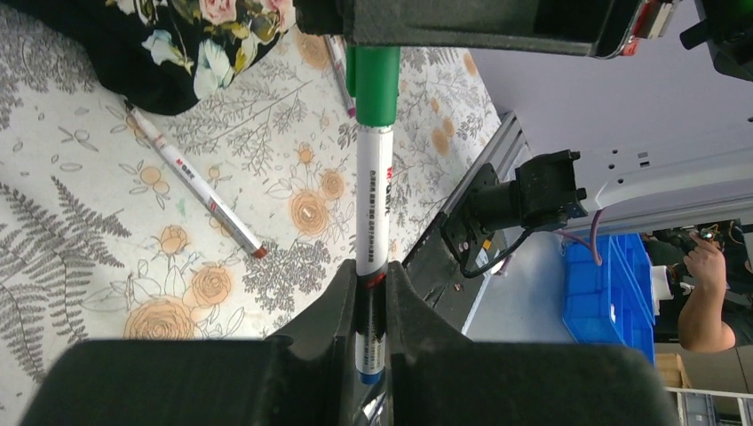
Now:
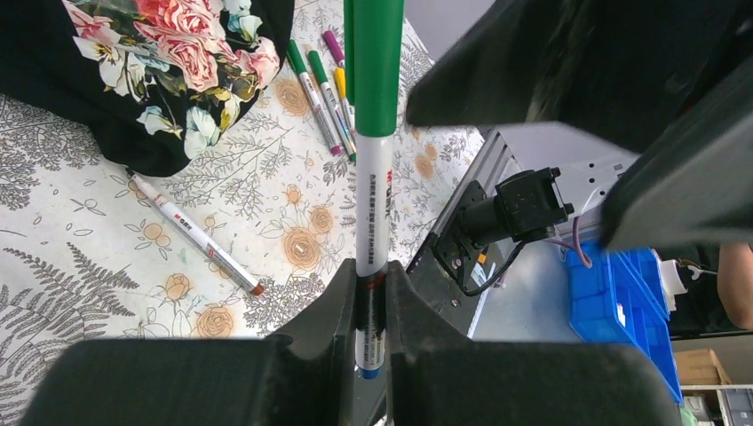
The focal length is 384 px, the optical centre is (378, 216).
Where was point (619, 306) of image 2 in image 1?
[612, 306]
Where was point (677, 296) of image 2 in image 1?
[662, 302]
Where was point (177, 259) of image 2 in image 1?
[175, 210]
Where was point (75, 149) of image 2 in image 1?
[67, 70]
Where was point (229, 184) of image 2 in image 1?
[238, 133]
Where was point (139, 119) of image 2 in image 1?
[145, 43]
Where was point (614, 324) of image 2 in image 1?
[608, 324]
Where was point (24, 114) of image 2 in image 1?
[8, 19]
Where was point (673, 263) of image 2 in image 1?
[663, 268]
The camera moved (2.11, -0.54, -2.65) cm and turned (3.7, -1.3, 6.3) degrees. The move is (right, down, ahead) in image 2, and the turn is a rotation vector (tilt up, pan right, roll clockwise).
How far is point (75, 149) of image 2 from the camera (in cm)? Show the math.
Same point in image 1: (67, 70)
Lens distortion: small
Without the rotation = (67, 70) rotated by (-3.7, 1.3, -6.3) degrees = (75, 133)
Shift in y = 133 - 149 = -16 px
Pixels from centre = 133 - 216 = -83 px
Depth = (focal length * move down - pixels from centre * move ahead) / shift = (384 * (-0.54) - (-83) * (-2.65)) / (-16) = (-207.36 - 219.95) / (-16) = -427.31 / (-16) = 26.7 cm
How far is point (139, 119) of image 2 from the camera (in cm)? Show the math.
Same point in image 1: (145, 43)
Lens distortion: small
Without the rotation = (145, 43) rotated by (-3.7, 1.3, -6.3) degrees = (147, 99)
Shift in y = 99 - 119 = -20 px
Pixels from centre = 99 - 216 = -117 px
Depth = (focal length * move down - pixels from centre * move ahead) / shift = (384 * (-0.54) - (-117) * (-2.65)) / (-20) = (-207.36 - 310.05) / (-20) = -517.41 / (-20) = 25.9 cm
